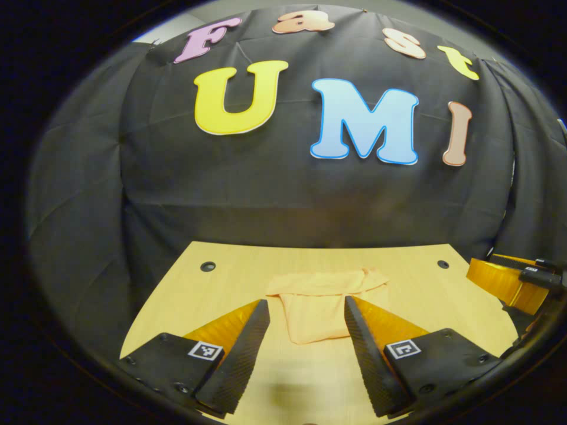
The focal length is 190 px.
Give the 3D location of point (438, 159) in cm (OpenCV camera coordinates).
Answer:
(49.0, -20.1, 43.3)

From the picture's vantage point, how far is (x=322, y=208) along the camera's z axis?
58.5 centimetres

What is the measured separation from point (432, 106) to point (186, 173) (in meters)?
0.82

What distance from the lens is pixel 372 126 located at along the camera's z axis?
42.5 cm

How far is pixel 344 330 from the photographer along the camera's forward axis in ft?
1.13

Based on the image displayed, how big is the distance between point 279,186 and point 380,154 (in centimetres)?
31.5

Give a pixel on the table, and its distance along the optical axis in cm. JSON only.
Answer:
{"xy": [430, 289], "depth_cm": 44.9}

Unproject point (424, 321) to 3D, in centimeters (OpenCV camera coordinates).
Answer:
(38.3, 35.5, 33.1)

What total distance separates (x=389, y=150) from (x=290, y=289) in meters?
0.52

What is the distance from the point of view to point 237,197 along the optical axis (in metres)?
0.59

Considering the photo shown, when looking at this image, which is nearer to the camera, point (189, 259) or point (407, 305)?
point (407, 305)

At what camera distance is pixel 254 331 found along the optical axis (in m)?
0.10

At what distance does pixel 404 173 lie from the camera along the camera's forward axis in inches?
18.99

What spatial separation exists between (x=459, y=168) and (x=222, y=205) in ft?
2.78

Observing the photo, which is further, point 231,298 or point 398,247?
point 398,247

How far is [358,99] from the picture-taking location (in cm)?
38.7

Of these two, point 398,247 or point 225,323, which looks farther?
point 398,247

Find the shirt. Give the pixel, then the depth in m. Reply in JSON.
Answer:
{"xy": [318, 307], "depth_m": 0.418}

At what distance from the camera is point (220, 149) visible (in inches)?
20.12
